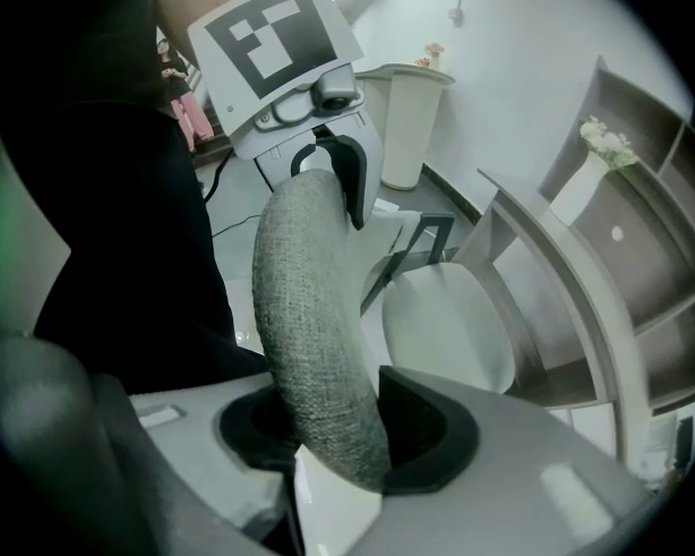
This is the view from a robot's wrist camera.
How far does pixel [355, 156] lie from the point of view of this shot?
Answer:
14 cm
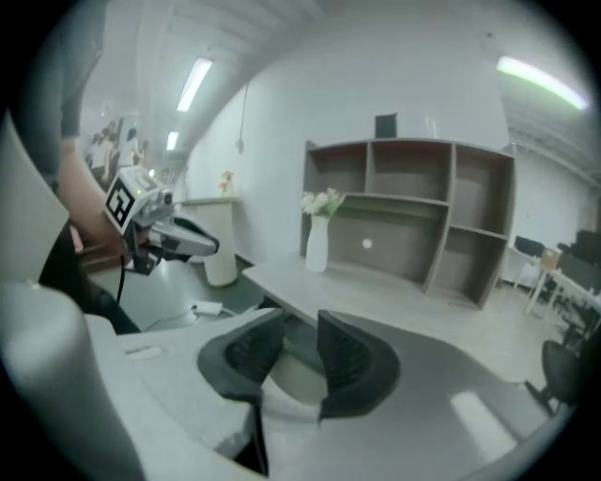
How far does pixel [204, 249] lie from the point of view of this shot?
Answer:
20 cm
